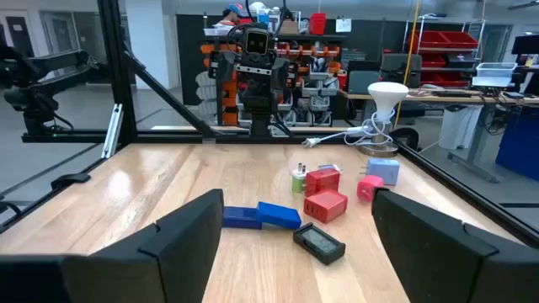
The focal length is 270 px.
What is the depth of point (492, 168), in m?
2.804
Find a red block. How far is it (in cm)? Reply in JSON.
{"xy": [324, 205], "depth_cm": 40.7}
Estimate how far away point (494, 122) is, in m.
2.722
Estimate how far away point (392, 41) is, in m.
4.421
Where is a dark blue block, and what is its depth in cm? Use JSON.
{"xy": [275, 215], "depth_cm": 38.3}
